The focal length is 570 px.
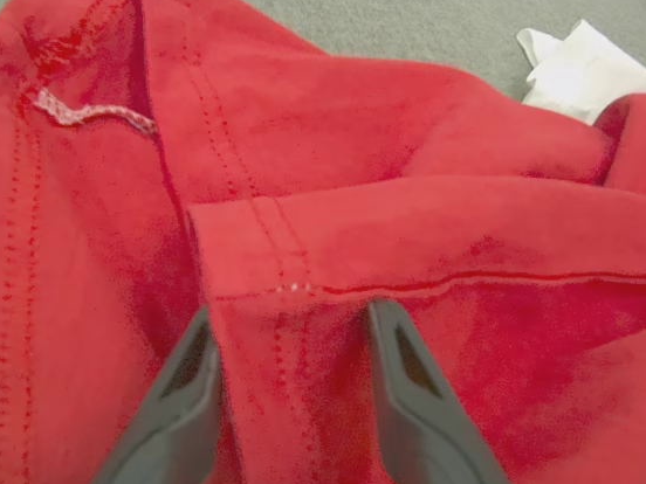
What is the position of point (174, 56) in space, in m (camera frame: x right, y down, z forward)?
(-0.038, -0.047, 0.147)

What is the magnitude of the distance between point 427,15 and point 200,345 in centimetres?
18.9

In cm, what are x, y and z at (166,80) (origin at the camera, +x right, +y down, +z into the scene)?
(-3.8, -4.0, 14.2)

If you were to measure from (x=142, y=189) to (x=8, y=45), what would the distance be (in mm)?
41

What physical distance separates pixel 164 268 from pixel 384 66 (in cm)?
9.4

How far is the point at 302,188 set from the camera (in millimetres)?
147

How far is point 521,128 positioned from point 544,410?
0.268ft

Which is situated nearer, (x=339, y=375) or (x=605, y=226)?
(x=339, y=375)

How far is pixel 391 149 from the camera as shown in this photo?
0.552 ft

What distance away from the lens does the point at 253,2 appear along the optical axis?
0.187 meters

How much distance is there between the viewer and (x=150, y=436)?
7.5 centimetres

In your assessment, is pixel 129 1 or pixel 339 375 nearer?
pixel 339 375

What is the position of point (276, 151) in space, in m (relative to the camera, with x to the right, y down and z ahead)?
(-0.012, -0.023, 0.149)

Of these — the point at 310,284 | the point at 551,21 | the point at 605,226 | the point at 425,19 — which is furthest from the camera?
the point at 551,21

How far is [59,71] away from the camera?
13.1 cm

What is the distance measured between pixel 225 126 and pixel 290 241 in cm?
5.0

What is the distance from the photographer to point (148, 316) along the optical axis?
0.392 ft

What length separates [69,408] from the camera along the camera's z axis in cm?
10.0

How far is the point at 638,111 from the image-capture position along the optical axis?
18.5cm

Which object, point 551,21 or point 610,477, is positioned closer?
point 610,477

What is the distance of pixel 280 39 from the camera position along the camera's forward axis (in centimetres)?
17.4

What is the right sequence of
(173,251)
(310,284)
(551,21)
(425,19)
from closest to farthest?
1. (310,284)
2. (173,251)
3. (425,19)
4. (551,21)

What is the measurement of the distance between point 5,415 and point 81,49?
86 mm
